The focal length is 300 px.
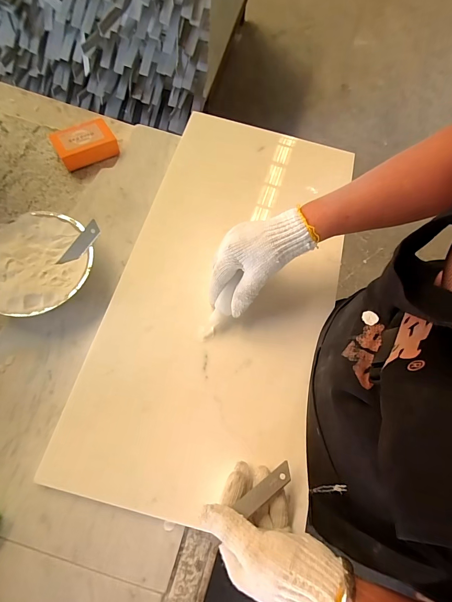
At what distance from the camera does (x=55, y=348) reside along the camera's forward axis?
39.5cm

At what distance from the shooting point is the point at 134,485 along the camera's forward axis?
0.34 m

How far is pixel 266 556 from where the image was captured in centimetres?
26.0

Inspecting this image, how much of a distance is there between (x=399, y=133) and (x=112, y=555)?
235.3cm

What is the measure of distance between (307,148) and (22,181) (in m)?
0.49

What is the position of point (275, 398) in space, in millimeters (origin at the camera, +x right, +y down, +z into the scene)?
(62, 123, 382)

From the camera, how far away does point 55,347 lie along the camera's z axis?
1.296 feet

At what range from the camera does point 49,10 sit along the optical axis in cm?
123.5

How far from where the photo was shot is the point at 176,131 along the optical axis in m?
1.49

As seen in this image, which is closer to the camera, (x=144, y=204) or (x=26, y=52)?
(x=144, y=204)

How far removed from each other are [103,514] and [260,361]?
248 millimetres

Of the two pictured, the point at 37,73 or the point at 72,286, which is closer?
the point at 72,286

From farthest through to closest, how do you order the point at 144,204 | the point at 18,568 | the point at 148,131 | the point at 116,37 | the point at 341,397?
the point at 116,37 > the point at 148,131 > the point at 144,204 > the point at 18,568 > the point at 341,397

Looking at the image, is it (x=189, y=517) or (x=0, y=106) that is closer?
(x=189, y=517)

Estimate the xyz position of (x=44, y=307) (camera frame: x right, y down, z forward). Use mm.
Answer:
(-223, 8, 373)

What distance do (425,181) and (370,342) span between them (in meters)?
0.18

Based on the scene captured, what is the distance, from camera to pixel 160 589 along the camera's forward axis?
321 millimetres

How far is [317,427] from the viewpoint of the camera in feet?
1.08

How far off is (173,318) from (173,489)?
20.3 centimetres

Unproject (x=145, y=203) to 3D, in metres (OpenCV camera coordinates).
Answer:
(-0.129, -0.156, 0.483)

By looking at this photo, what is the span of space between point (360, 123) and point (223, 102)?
2.880ft

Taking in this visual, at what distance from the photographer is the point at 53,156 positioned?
516mm

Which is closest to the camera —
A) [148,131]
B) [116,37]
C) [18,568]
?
[18,568]
